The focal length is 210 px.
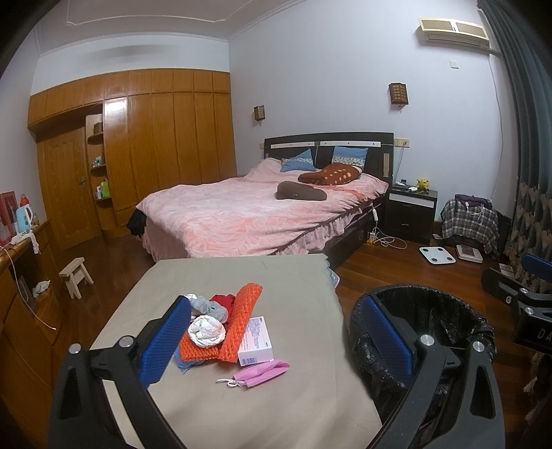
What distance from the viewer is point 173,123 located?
8.771ft

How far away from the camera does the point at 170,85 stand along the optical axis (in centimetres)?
239.9

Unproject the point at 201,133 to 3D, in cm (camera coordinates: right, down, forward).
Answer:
(-123.7, -171.0, 309.3)

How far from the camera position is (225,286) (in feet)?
1.756

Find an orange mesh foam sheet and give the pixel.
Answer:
(241, 317)

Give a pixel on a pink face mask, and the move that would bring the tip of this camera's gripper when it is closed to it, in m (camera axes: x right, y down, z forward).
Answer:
(263,371), offset (-0.018, 0.172, 0.142)

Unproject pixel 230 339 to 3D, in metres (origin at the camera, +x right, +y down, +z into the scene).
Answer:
(-0.072, 0.163, 0.298)

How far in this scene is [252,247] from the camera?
877mm

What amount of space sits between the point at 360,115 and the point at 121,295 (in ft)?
9.537

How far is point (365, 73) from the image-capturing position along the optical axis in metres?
1.702

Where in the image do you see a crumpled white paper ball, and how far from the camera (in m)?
(206, 332), 0.290 m

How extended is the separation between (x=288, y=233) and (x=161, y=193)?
1.396m

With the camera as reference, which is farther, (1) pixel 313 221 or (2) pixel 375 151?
(2) pixel 375 151

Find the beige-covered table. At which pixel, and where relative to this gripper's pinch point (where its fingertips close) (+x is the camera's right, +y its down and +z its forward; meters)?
(276, 276), offset (0.001, 0.076, 0.437)

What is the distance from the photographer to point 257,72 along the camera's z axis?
267.4 centimetres

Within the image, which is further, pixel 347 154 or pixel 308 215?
pixel 347 154

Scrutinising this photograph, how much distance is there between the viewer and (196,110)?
113.06 inches

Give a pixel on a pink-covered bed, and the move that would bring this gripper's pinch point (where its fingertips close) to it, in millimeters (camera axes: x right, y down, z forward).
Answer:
(248, 210), offset (-137, -160, 937)

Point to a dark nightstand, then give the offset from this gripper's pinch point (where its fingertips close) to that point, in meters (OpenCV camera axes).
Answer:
(412, 210), offset (1.231, -0.257, 1.485)

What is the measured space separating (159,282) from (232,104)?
376.6cm

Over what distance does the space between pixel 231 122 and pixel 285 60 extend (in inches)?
61.00

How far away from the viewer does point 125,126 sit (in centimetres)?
214.1

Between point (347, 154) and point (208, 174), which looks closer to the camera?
point (347, 154)
